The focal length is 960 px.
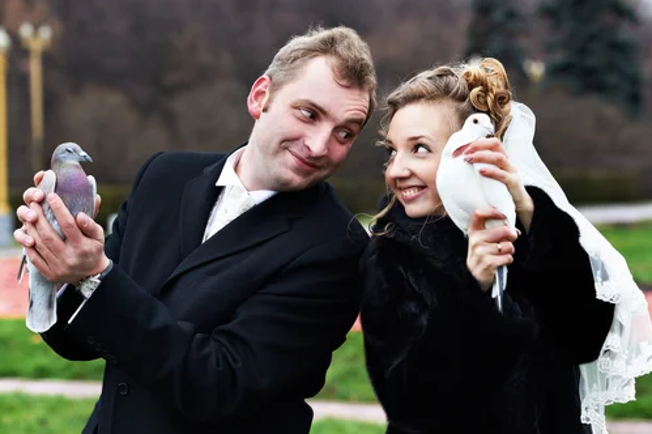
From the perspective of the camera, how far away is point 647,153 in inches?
1709

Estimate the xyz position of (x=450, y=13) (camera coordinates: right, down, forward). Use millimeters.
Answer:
(7261, -11881, 56422)

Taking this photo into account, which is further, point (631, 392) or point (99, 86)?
point (99, 86)

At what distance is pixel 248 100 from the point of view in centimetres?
248

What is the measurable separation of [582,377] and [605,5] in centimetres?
4277

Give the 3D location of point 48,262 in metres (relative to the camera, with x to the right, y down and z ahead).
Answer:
(-0.59, 0.10, 2.03)

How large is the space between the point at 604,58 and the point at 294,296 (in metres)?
42.8

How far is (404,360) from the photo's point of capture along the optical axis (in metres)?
2.26

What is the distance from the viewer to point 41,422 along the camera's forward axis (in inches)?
245

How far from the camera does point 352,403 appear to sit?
6.74 meters

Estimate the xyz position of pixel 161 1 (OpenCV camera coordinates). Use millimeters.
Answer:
(-8158, -10647, 47857)

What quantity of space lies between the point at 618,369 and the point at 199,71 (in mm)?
41109

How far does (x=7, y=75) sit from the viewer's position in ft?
124

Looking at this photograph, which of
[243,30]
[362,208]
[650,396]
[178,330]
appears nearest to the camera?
[178,330]

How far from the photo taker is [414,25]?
47.9m

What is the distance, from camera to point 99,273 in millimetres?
2101

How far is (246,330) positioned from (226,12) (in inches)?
1961

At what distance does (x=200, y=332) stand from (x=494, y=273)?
2.29 ft

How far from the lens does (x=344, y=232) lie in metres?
2.46

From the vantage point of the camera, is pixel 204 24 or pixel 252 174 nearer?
pixel 252 174

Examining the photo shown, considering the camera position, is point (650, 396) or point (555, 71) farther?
point (555, 71)

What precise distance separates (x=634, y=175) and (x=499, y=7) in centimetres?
966

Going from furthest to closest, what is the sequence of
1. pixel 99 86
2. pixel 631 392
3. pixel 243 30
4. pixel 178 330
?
pixel 243 30 → pixel 99 86 → pixel 631 392 → pixel 178 330
